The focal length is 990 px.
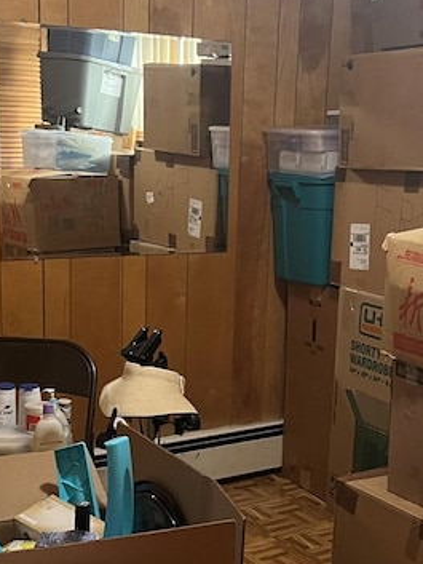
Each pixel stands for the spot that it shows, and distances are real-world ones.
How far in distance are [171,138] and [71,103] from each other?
39cm

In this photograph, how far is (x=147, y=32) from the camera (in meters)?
3.49

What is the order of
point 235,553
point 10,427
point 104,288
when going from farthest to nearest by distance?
point 104,288 > point 10,427 > point 235,553

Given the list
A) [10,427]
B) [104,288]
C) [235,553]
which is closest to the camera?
[235,553]

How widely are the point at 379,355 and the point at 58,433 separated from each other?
3.82ft

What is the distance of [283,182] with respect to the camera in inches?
145

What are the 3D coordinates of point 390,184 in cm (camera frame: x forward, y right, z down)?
(331, 59, -32)

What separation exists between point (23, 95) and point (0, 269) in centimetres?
56

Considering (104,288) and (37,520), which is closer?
(37,520)

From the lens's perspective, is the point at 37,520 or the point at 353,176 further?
the point at 353,176

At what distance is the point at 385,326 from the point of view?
262cm

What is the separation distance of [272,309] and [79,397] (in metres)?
0.93

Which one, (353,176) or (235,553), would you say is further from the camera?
(353,176)

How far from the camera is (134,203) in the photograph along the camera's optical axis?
11.5ft

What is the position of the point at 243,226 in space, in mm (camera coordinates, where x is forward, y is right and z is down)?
(3795, 123, -207)

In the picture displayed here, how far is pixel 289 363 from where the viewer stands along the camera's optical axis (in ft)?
12.8

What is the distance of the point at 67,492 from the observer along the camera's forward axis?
1948mm

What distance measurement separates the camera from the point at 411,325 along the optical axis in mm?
2522

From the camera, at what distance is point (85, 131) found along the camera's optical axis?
3.36m

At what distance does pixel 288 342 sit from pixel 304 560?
3.30ft

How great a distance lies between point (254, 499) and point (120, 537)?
2194 millimetres

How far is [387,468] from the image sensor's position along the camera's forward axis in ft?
9.27

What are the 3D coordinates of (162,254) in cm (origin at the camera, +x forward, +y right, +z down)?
(364, -18, -9)
